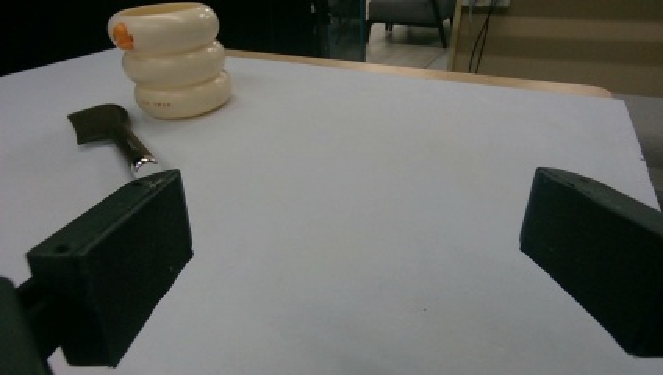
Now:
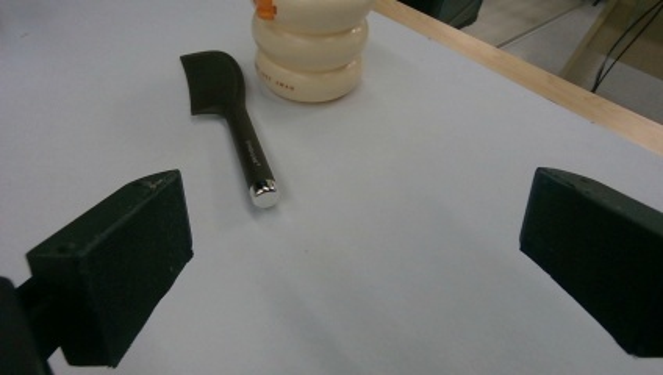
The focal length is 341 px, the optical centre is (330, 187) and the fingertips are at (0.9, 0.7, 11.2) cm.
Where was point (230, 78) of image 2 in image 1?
[115, 115]
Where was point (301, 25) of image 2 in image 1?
[159, 47]
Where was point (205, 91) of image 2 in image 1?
[91, 128]
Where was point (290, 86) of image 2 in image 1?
[166, 103]
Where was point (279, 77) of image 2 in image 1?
[155, 99]
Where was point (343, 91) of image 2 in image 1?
[218, 101]
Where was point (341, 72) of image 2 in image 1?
[211, 85]
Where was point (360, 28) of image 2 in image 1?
[215, 49]
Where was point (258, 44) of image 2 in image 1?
[134, 80]
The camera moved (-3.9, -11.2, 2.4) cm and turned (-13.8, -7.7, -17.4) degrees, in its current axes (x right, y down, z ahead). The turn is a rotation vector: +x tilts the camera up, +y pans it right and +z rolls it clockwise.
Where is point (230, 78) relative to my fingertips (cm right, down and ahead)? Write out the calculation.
Match in image 1: (115, 115)
Lens distortion: small
Without the rotation = (115, 115) rotated by (13.8, 7.7, 17.4) degrees = (200, -26)
Shift in y = -26 - 78 = -104 px
Pixels from centre = -26 - 187 = -213 px
Depth = (focal length × move down - pixels from centre × move ahead) / shift = (341 × (-11.2) - (-213) × 2.4) / (-104) = (-3819.2 - (-511.2)) / (-104) = -3308 / (-104) = 31.8 cm
Right of the camera = (x - centre x) × depth / focal length = (230 - 330) × 31.8 / 341 = -9.3 cm
Down from the camera = (y - centre y) × depth / focal length = (78 - 187) × 31.8 / 341 = -10.2 cm
From the fingertips = (right, down, depth) - fingertips = (-9.3, -10.2, 31.8) - (0.9, 0.7, 11.2) = (-10.2, -10.9, 20.6) cm
Is that point where the fingertips would close? no
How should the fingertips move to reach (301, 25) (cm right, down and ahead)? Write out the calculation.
Match in image 1: (159, 47)
Lens distortion: small
Without the rotation = (159, 47) rotated by (13.8, 7.7, 17.4) degrees = (257, -96)
Shift in y = -96 - 25 = -121 px
Pixels from centre = -96 - 187 = -283 px
Depth = (focal length × move down - pixels from centre × move ahead) / shift = (341 × (-11.2) - (-283) × 2.4) / (-121) = (-3819.2 - (-679.2)) / (-121) = -3140 / (-121) = 26.0 cm
Right of the camera = (x - centre x) × depth / focal length = (301 - 330) × 26.0 / 341 = -2.2 cm
Down from the camera = (y - centre y) × depth / focal length = (25 - 187) × 26.0 / 341 = -12.4 cm
From the fingertips = (right, down, depth) - fingertips = (-2.2, -12.4, 26.0) - (0.9, 0.7, 11.2) = (-3.1, -13.1, 14.8) cm
Is that point where the fingertips would close? no
